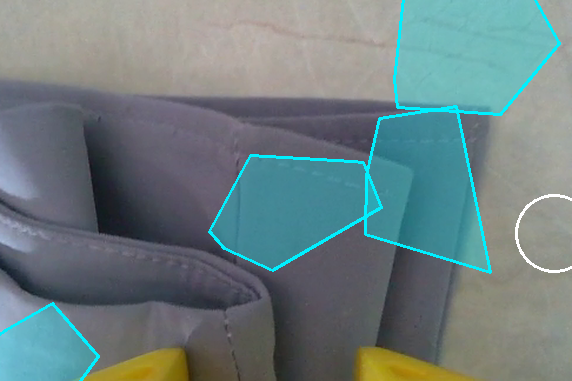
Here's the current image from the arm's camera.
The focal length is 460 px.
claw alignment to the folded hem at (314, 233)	10 millimeters to the right, 21 millimeters up
